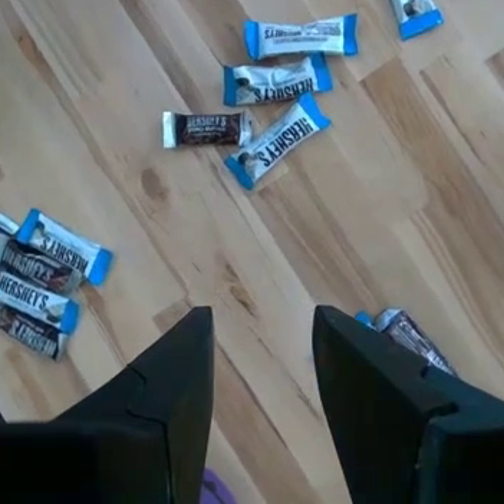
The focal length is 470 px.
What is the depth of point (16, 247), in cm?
43.5
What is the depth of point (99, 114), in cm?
43.0
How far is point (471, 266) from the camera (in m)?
0.38
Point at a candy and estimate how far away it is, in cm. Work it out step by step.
Pixel: (256, 85)
Edge pixels: (225, 87), (329, 72)
Size in the image = √((329 - 225)² + (87 - 72)²) = 105 px
Physical size ≈ 8.8 cm
Distance = focal length × physical size / size in the image = 470 × 8.8 / 105 = 39.4 cm
